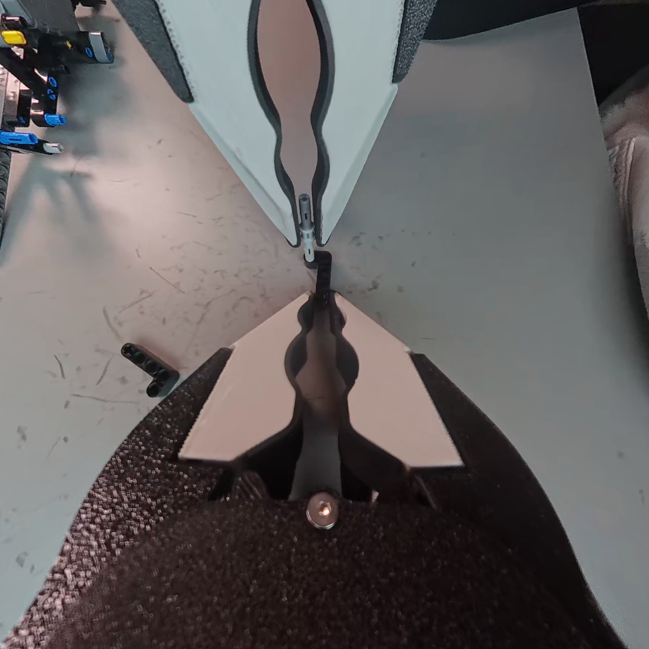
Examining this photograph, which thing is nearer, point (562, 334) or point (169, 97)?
point (562, 334)

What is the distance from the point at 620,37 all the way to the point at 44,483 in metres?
0.546

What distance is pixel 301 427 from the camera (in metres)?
0.081

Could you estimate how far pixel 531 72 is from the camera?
0.185 m

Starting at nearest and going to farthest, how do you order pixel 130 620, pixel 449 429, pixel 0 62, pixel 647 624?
pixel 130 620
pixel 449 429
pixel 647 624
pixel 0 62

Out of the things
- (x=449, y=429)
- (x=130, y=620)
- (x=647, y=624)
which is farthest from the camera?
(x=647, y=624)

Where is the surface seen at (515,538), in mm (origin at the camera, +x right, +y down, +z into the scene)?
(34, 39, 52)

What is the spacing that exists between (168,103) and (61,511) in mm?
241

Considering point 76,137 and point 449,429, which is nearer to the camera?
point 449,429

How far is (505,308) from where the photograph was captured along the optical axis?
15.2 cm

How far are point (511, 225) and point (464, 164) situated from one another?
4.7 centimetres

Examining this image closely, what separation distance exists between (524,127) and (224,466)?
238 millimetres

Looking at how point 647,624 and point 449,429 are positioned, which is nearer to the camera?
point 449,429

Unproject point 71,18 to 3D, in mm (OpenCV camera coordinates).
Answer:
(-161, -194, 181)

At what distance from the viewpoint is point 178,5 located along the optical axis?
2.75 inches

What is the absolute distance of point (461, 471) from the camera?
0.205 ft

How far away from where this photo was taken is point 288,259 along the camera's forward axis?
0.161 meters

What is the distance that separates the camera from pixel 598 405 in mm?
140

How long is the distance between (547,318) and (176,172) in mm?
228

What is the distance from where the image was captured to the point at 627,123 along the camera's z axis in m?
0.185

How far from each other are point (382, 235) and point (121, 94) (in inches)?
7.80

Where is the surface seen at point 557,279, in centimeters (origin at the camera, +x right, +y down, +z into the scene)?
(12.5, -2.4, 15.5)

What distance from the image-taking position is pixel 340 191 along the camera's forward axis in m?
0.112
